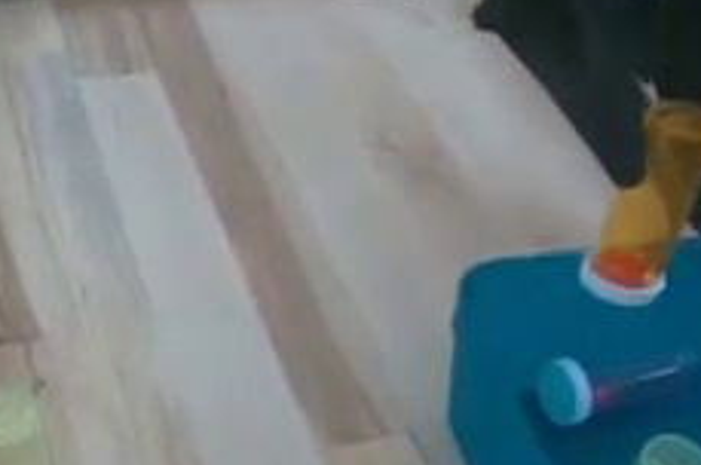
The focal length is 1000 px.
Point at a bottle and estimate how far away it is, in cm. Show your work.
Pixel: (647, 215)
Opposite edges: (613, 300), (691, 104)
Span in pixels = √((691 - 613)² + (300 - 104)²) = 211 px
Actual span ≈ 6.4 cm
Depth = focal length · actual span / span in pixels = 1000 · 6.4 / 211 = 30.3 cm
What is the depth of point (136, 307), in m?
0.426
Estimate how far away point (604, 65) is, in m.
0.296
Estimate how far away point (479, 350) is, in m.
0.342
